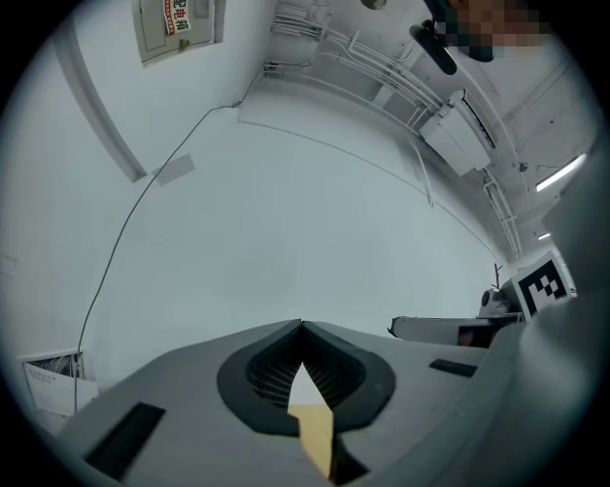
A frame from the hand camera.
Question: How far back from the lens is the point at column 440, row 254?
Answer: 33.5 in

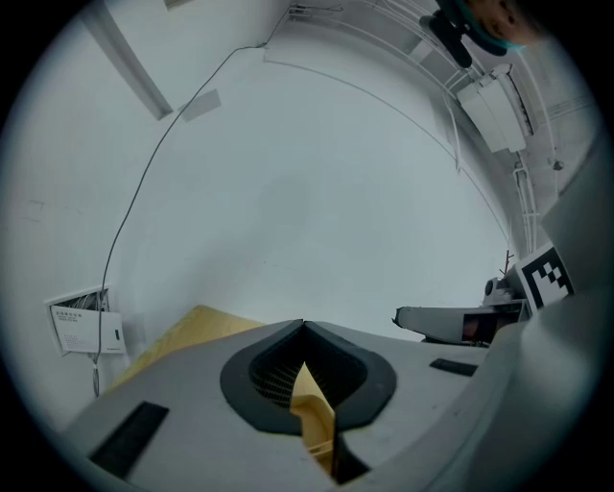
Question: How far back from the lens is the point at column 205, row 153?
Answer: 18.1 in

